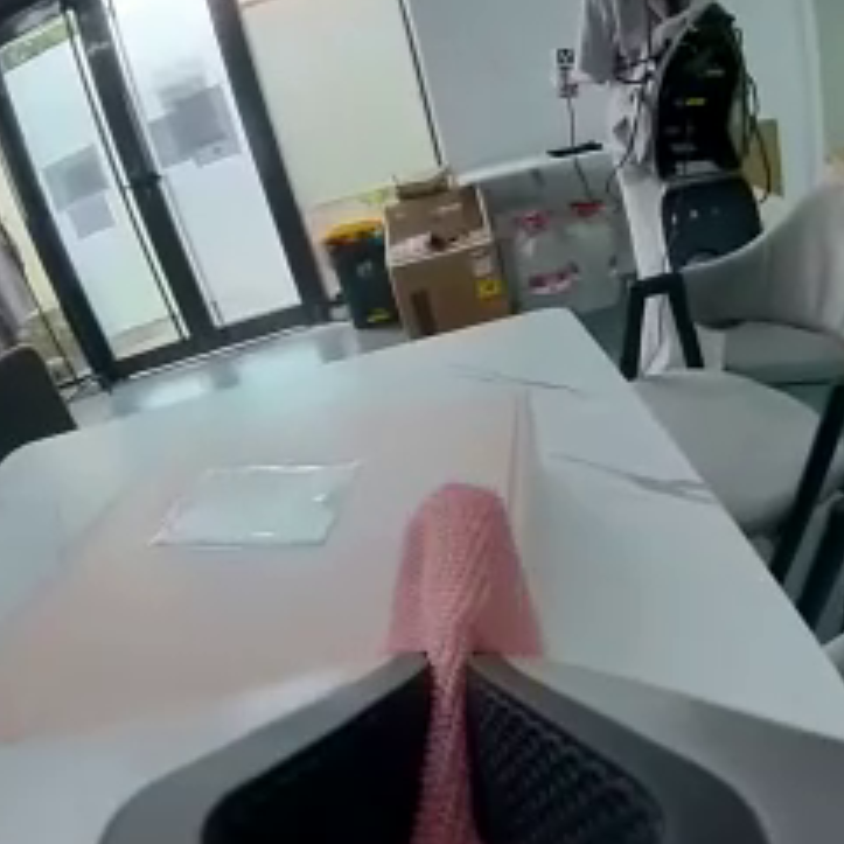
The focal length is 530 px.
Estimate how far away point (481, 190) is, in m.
2.235
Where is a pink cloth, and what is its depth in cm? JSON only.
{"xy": [471, 555], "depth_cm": 9.5}
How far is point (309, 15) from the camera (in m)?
2.399
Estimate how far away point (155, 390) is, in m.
2.896
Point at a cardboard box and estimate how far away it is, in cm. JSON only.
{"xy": [446, 267], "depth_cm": 213.5}
